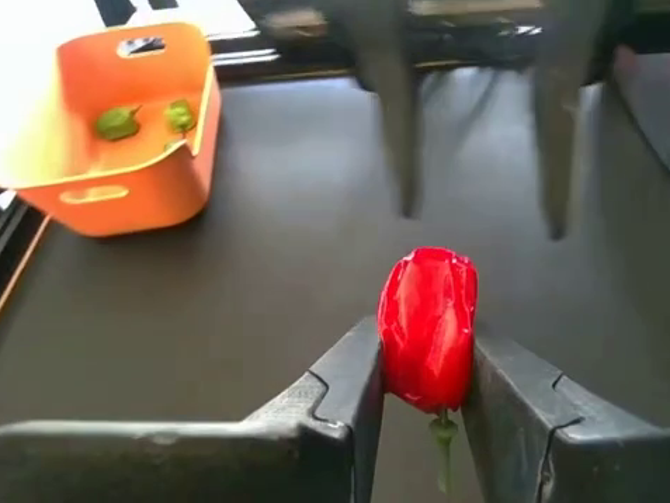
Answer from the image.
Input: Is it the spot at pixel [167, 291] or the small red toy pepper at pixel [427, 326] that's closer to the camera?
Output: The small red toy pepper at pixel [427, 326] is nearer.
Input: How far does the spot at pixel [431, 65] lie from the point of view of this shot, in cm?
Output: About 47.5 centimetres.
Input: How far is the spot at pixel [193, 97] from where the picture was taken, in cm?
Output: I'd estimate 49.1 centimetres.
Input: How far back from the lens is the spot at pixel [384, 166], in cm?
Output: Somewhere near 40.0 centimetres.
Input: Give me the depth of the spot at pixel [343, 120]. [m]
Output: 0.445 metres, roughly.
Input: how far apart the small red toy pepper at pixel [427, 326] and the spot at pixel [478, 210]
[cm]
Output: 28.5 centimetres
